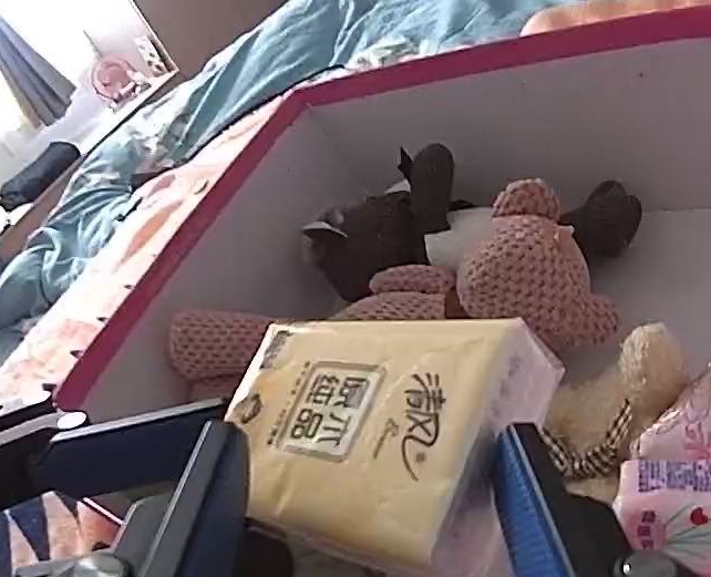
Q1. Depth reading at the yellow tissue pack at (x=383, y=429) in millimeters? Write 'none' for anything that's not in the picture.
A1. About 128 millimeters.

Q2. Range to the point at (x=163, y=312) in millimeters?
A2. About 304 millimeters.

